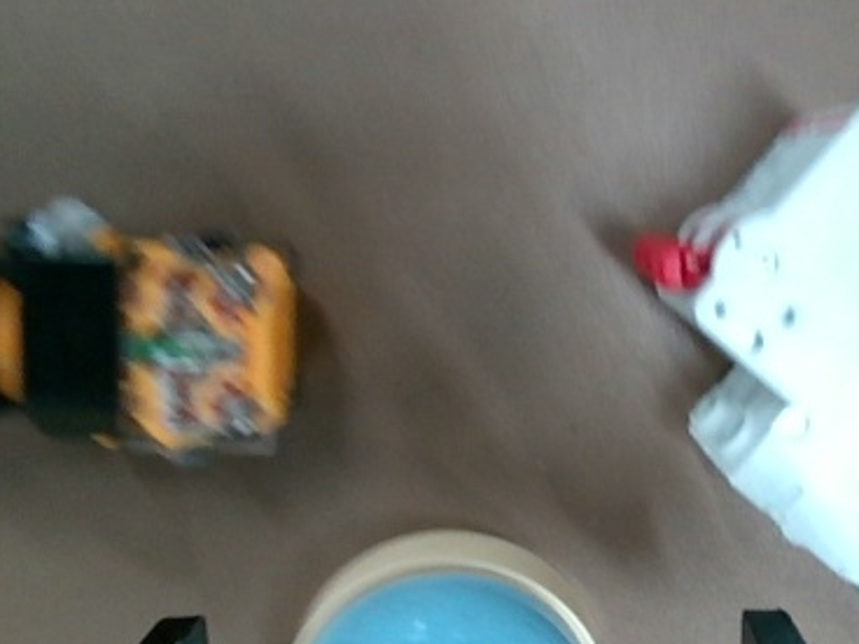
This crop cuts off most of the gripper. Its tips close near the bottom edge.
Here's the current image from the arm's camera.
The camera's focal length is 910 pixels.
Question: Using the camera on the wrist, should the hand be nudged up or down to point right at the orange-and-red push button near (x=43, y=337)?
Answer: The gripper should go up.

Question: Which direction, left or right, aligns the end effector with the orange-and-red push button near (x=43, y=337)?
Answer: It's left for the orange-and-red push button near (x=43, y=337).

